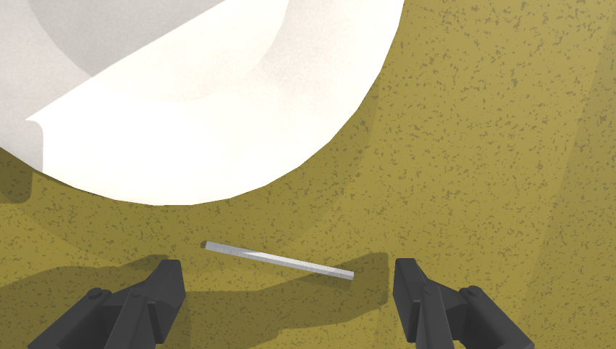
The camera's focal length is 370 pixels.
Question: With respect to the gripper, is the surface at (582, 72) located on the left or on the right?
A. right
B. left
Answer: A.

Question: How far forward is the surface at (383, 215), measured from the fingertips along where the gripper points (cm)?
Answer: 1.0 cm

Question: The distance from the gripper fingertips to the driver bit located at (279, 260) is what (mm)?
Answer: 8 mm

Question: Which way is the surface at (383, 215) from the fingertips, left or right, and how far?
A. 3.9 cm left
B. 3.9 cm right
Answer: B.

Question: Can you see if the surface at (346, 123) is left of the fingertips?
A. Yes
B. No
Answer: B.

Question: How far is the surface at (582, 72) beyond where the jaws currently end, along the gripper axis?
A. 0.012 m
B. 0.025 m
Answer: A.

